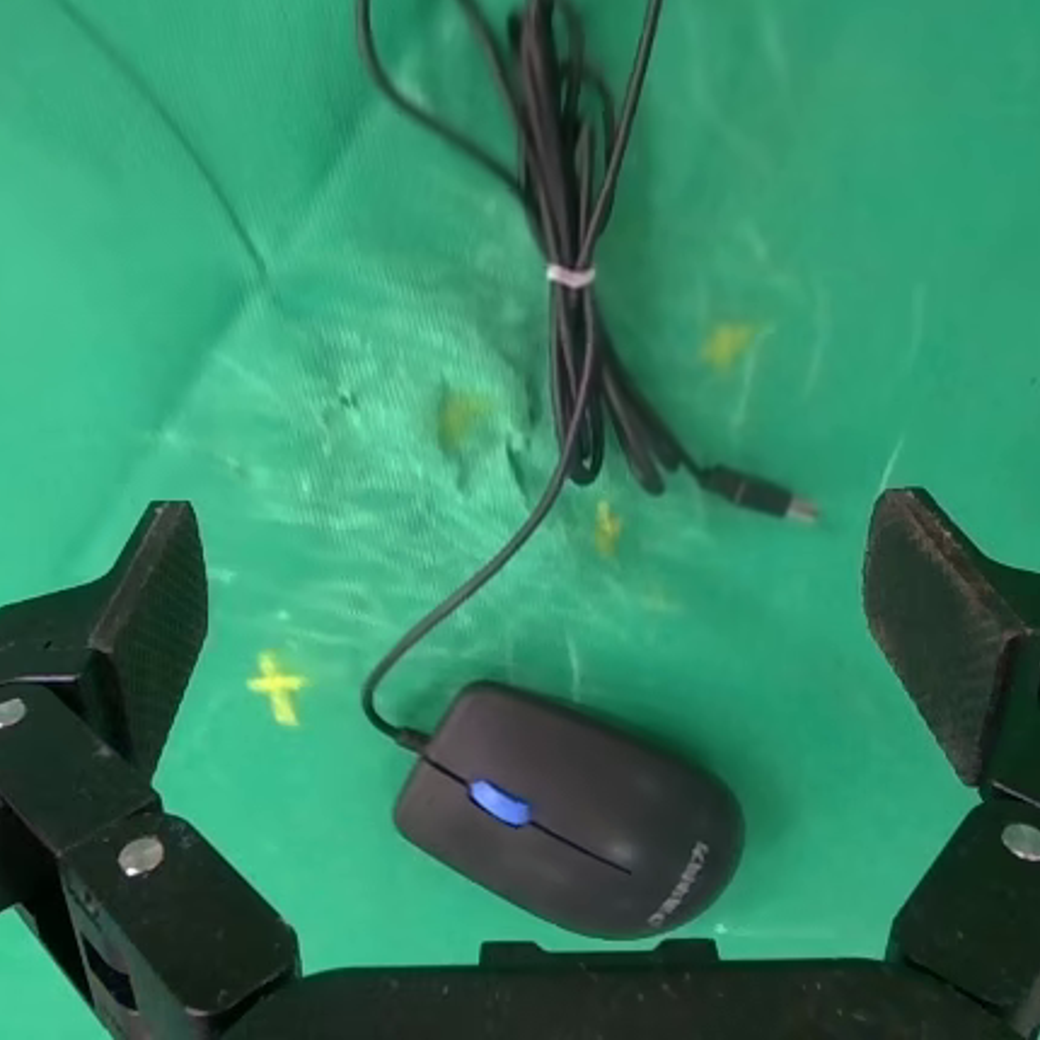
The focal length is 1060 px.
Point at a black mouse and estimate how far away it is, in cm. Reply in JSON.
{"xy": [547, 804], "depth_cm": 27.9}
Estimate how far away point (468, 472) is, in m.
0.266
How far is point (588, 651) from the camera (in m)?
0.294
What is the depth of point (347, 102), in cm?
22.9
